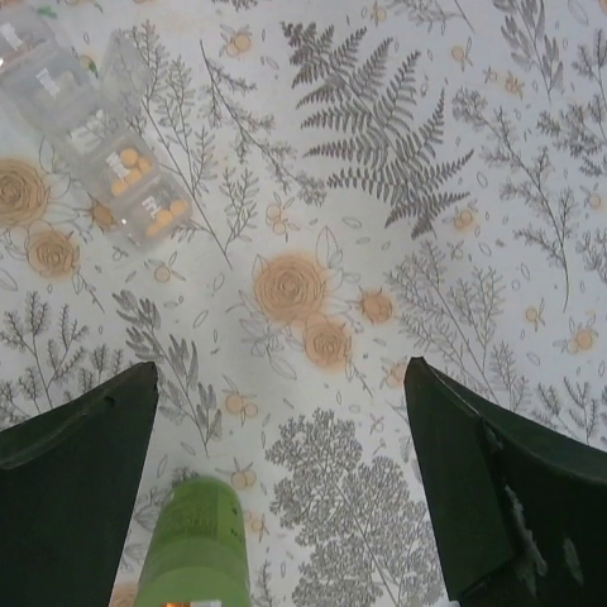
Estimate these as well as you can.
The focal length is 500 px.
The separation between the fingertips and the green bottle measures 4.2in.
